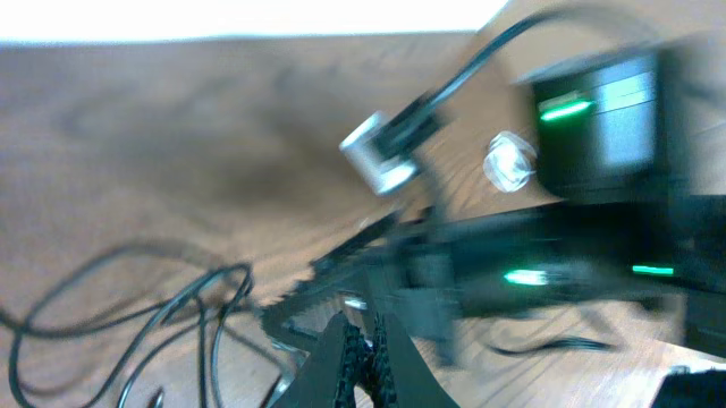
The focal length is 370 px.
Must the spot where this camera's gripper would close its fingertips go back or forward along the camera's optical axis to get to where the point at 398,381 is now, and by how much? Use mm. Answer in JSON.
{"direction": "back", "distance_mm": 34}

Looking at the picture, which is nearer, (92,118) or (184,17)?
(92,118)

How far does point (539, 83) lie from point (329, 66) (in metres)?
0.46

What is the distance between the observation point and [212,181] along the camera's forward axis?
0.41 m

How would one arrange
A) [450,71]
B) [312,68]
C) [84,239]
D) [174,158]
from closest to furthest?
[84,239], [174,158], [312,68], [450,71]

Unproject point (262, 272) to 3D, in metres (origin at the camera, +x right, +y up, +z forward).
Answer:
(-0.112, -0.074, 0.399)

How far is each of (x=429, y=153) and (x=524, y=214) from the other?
41.1cm

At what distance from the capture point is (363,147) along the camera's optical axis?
201 mm

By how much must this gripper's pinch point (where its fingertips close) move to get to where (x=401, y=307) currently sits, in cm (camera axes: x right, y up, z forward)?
(1.7, -1.5, 7.7)

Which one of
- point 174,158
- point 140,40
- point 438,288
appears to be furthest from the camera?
point 140,40

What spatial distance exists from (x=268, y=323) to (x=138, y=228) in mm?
233

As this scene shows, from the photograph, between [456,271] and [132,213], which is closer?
[456,271]

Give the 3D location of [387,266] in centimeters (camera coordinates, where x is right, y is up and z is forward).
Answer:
(1.0, -2.8, 16.8)

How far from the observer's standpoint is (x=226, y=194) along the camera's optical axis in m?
0.41

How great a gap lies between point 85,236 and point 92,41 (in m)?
0.23

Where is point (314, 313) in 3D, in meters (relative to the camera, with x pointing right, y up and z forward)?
(-0.026, -0.055, 0.187)

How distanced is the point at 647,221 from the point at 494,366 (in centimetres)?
40.7

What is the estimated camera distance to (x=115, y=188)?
1.176 feet

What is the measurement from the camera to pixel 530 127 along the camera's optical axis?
0.554 feet

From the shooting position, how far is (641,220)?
0.16m

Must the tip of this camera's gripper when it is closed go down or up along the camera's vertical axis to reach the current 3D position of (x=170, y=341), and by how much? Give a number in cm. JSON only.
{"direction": "down", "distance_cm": 9.2}

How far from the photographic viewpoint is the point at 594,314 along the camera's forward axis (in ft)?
2.15

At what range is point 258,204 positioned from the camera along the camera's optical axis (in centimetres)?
42.5

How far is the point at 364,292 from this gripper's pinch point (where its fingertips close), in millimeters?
72

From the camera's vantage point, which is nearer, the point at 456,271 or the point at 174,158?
the point at 456,271

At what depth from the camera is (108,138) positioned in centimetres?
37.2

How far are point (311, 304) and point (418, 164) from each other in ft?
0.30
